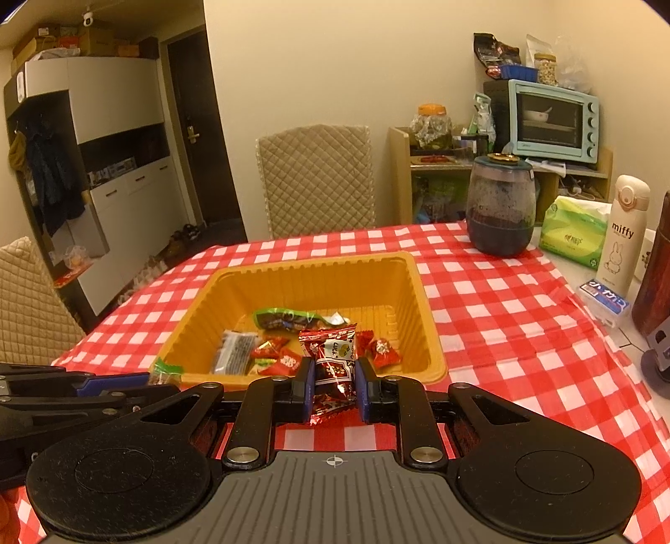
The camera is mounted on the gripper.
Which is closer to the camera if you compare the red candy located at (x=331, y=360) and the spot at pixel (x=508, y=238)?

Looking at the red candy located at (x=331, y=360) and the spot at pixel (x=508, y=238), the camera sits closer to the red candy located at (x=331, y=360).

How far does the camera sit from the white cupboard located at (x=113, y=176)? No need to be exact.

The white cupboard located at (x=113, y=176) appears at a camera distance of 82 in.

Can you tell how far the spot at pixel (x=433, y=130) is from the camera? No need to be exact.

Judging by eye, the spot at pixel (x=433, y=130) is 41 in from the camera.

